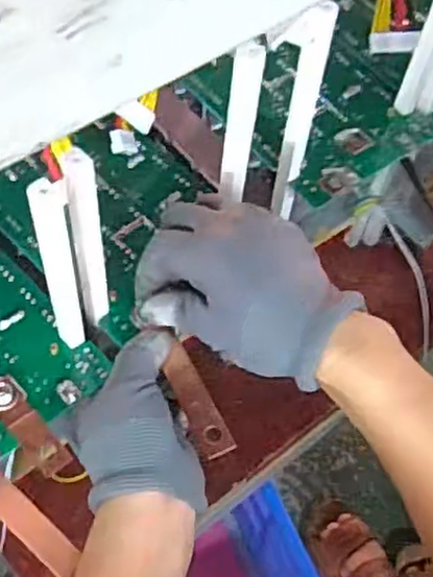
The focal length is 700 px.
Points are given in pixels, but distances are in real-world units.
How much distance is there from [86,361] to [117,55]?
0.290m

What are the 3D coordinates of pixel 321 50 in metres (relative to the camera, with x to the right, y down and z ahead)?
(0.062, -0.136, 0.444)

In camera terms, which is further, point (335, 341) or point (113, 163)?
point (113, 163)

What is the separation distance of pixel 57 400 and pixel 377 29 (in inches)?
15.92

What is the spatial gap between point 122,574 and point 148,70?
26.5 cm

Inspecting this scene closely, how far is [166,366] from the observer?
42.1 centimetres

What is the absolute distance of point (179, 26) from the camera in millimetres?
160

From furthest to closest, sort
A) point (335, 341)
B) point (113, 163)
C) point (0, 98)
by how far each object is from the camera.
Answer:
point (113, 163), point (335, 341), point (0, 98)

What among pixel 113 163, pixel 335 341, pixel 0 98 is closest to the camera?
pixel 0 98

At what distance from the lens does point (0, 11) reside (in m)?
0.128

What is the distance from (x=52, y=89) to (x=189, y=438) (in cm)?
28.4

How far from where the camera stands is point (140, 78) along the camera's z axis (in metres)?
0.162

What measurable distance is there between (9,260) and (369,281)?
0.342 meters

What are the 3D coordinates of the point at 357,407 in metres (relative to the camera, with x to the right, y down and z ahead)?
(0.072, 0.063, 0.356)

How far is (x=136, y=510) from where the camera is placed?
1.153 feet

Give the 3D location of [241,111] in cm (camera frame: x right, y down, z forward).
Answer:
(1.4, -9.8, 42.5)

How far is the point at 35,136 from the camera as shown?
0.152 metres

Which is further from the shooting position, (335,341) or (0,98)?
(335,341)

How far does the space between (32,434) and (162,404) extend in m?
0.075

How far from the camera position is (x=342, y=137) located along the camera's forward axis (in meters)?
0.551

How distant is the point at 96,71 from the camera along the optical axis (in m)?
0.152

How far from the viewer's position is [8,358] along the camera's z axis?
1.374 feet
